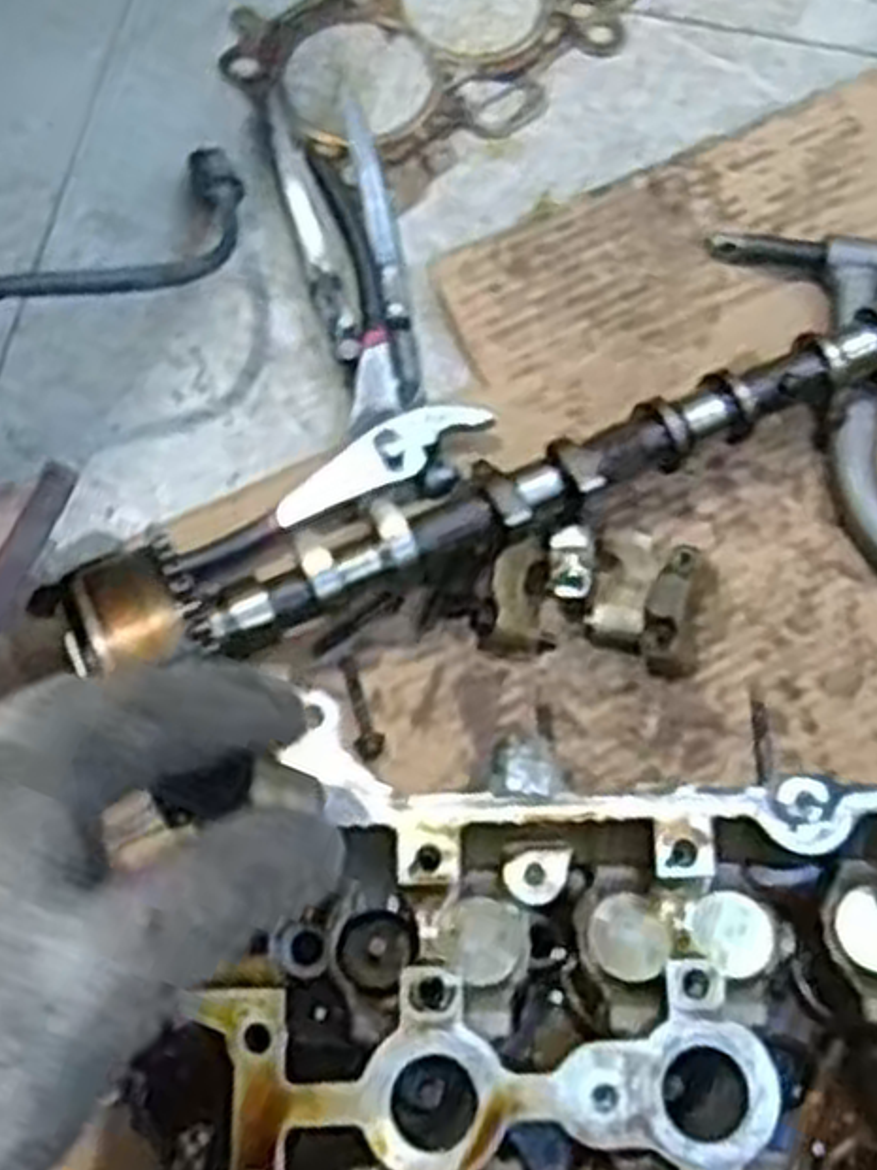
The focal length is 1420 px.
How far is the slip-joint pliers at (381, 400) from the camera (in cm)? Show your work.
Edges: (273, 90), (279, 529)
True span parallel to the image plane ≈ 19.5 cm
Span in the image = √((279 - 273)² + (529 - 90)²) = 439 px
Depth = focal length · true span / span in the image = 1420 · 19.5 / 439 = 63.1 cm
